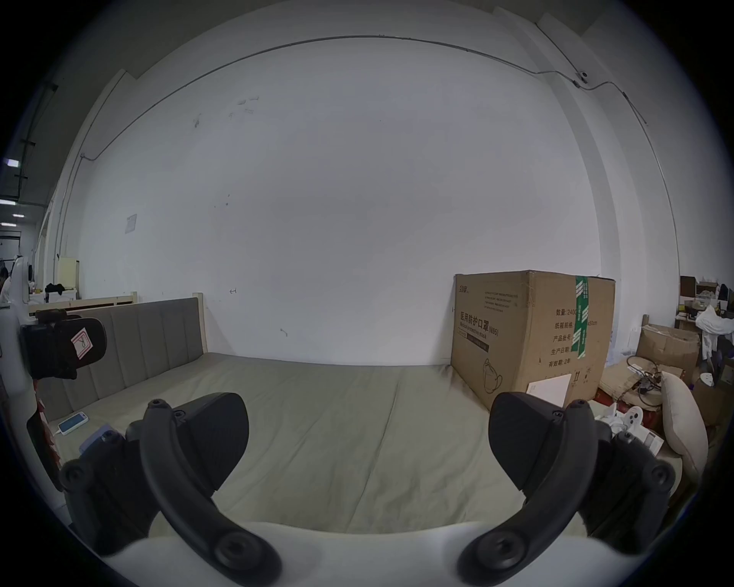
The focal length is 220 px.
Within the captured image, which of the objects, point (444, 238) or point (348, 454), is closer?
point (348, 454)

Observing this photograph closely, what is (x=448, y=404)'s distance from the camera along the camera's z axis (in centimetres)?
70.3

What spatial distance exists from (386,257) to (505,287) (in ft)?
2.048

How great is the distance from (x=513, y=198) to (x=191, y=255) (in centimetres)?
209.5

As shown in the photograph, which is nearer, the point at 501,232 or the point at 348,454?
the point at 348,454

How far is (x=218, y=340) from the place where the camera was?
3.768ft

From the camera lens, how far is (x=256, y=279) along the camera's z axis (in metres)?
1.126

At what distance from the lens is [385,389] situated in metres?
0.848

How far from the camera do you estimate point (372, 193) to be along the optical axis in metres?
1.090

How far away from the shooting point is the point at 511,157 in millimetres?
1030

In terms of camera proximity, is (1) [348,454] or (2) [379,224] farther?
(2) [379,224]

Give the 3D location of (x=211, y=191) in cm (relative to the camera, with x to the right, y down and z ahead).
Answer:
(-103.0, -68.2, 109.7)

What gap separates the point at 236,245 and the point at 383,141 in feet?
3.470

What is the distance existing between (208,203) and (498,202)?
182.9cm

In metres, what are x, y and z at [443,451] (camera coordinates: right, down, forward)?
(0.205, 0.422, 0.459)

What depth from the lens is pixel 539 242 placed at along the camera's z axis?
1068 mm

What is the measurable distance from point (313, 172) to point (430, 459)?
4.499 feet

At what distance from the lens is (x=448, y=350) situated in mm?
1132

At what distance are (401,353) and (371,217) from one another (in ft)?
2.447

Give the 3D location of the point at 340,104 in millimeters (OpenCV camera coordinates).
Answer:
(-169, -1227, 1052)

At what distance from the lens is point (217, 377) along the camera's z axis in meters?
0.812
